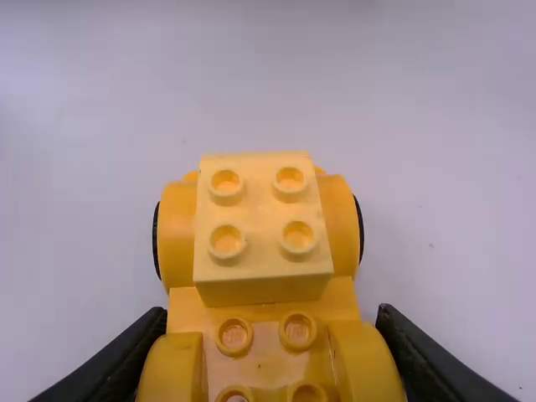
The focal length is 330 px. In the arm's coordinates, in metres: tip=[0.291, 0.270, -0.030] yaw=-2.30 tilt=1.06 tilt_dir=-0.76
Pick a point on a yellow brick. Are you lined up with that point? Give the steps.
Yellow brick: at (261, 247)
Where the gripper would land, going straight down: (271, 325)
Gap right in the image ≈ -0.004 m
Gap up in the image ≈ 0.010 m
Image right, in the arm's axes = (cos(yaw), sin(yaw)) = (cos(-2.30), sin(-2.30)) = (-0.666, -0.746)
Image up, in the arm's axes = (-sin(yaw), cos(yaw)) = (0.746, -0.666)
Move = gap right × image right + gap up × image up = -0.004 × (-0.666, -0.746) + 0.010 × (0.746, -0.666) = (0.010, -0.004) m
Goal = tip + move = (0.291, 0.270) + (0.010, -0.004) = (0.301, 0.266) m
Length of the move = √(0.010² + (-0.004)²) = 0.011 m
Lined up (within 0.02 m)? 0.011 < 0.02, so yes
